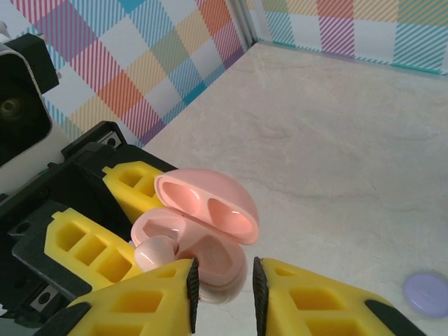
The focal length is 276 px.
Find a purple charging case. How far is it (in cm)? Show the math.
Location: (428, 294)
Edges: (425, 271), (425, 315)
Size in the image = 315 - 271 = 44 px
Physical size ≈ 5.0 cm
Depth = focal length * physical size / size in the image = 276 * 5.0 / 44 = 31.4 cm
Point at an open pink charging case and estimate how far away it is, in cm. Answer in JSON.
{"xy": [203, 217], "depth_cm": 11.0}
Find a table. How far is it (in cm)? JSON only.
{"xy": [336, 139], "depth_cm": 51.2}
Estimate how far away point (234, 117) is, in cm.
65.9
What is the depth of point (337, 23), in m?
0.606
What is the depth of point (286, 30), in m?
0.737
